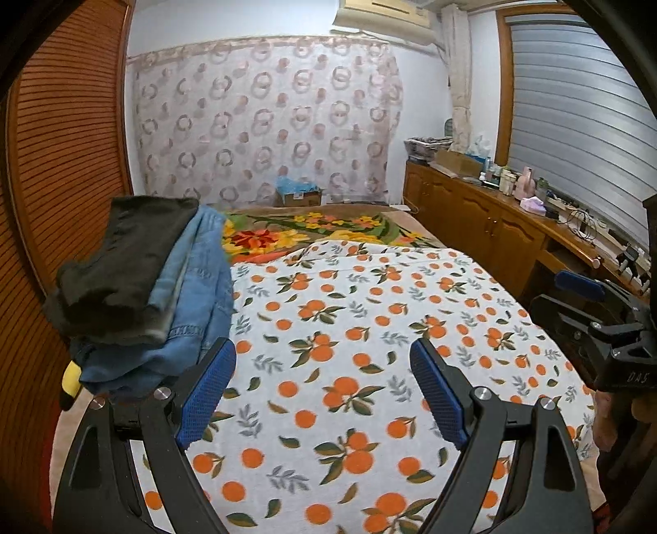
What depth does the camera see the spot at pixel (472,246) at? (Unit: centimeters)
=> 144.5
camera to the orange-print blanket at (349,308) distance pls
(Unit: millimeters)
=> 350
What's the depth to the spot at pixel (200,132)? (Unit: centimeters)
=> 154.9
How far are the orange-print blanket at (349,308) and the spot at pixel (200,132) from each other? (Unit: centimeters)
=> 191.6
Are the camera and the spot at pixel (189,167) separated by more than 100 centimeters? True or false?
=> true
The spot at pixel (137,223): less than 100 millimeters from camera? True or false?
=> false
